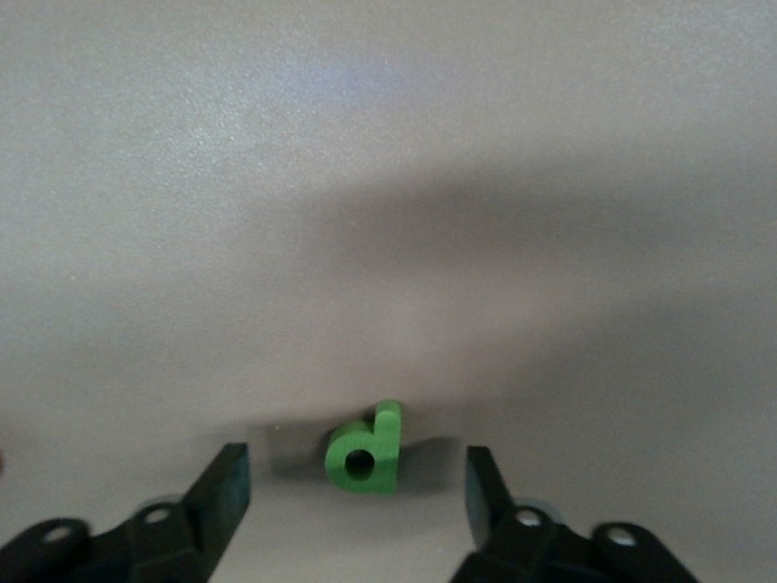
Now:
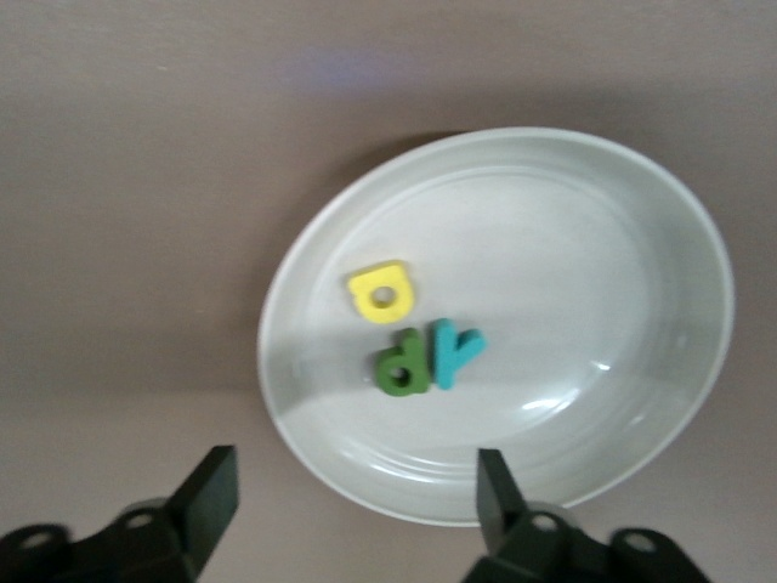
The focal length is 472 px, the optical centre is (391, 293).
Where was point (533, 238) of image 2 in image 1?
out of view
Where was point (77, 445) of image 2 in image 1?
[712, 544]
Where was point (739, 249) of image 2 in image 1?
out of view
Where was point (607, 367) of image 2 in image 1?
out of view
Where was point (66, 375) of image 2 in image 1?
[729, 433]
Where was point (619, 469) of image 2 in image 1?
out of view
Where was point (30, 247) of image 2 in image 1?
[741, 241]
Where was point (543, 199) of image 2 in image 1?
out of view
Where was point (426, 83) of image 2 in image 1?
out of view
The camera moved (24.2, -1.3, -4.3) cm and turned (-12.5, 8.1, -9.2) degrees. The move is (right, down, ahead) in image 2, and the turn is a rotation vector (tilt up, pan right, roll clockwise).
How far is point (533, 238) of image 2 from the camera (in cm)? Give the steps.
Match in image 1: out of view, so can't triangulate
Depth by eye ≈ 19.7 cm
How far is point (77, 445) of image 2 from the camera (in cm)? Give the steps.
Match in image 1: (712, 544)
Lens distortion: small
Without the rotation = (712, 544) rotated by (12.5, -8.1, 9.2) degrees = (571, 446)
Disparity in x = 571 − 77 = 494 px
Pixels from centre = 571 − 391 = 180 px
Depth = (focal length × move right − pixels from centre × move ahead) / disparity = (472 × 24.2 − 180 × (-4.3)) / 494 = (11422.4 − (-774)) / 494 = 12196.4 / 494 = 24.7 cm
